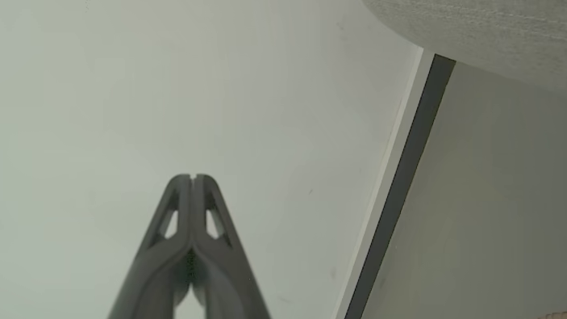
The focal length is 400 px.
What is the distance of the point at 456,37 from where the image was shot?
0.29 m

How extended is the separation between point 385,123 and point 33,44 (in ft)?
2.00

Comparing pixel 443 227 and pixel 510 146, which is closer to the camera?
pixel 510 146

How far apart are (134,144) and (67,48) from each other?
19.0cm

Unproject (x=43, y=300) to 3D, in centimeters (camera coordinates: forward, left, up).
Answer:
(73.5, 49.9, -29.8)

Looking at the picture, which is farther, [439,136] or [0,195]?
[439,136]

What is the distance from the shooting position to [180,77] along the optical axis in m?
0.62

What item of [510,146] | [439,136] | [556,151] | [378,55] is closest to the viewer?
[556,151]

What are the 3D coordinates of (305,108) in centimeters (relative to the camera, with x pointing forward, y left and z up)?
(70.3, -3.3, 8.9)

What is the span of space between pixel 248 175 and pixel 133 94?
0.26m

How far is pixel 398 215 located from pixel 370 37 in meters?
0.37

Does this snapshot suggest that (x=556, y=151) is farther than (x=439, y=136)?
No

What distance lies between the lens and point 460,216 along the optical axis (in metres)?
0.71

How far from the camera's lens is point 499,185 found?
2.117 feet

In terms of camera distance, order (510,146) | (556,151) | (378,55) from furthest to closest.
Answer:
1. (378,55)
2. (510,146)
3. (556,151)

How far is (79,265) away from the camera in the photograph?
720mm

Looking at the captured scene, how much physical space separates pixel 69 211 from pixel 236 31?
0.44m

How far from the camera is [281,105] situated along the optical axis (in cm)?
68.8

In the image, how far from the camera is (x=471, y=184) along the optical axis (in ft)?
2.29

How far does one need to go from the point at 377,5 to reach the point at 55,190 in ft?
1.95

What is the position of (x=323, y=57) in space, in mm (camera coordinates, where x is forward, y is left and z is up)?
(672, -60, 167)

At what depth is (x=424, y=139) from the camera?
78.9 cm

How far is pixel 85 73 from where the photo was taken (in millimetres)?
576
